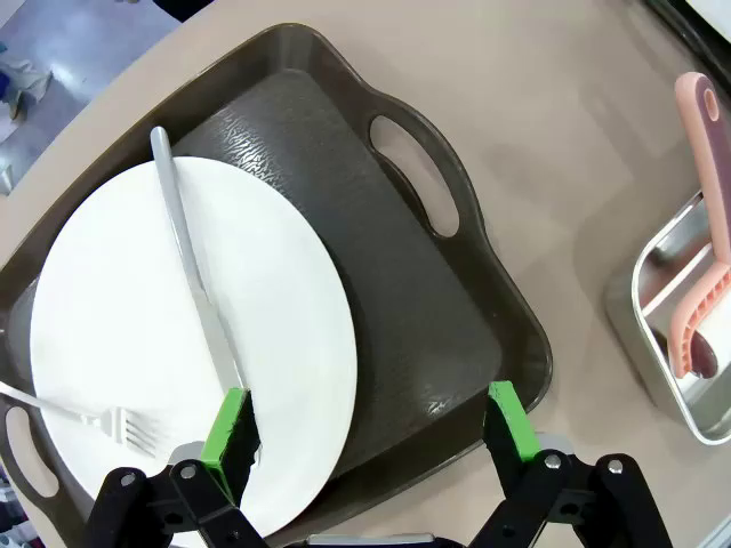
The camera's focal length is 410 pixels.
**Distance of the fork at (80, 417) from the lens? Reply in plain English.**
Roughly 24.0 cm.

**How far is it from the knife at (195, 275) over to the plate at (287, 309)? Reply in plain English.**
Roughly 6.3 cm.

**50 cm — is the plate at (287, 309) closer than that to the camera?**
Yep

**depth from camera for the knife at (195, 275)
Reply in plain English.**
The depth is 24.0 cm.

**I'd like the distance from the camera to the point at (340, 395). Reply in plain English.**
Roughly 21.6 cm.

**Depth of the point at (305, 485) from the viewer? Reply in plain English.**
The point at (305, 485) sits about 21.5 cm away.

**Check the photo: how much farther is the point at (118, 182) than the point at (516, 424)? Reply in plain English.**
Roughly 13.6 cm.

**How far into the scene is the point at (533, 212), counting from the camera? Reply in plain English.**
The depth is 23.8 cm.

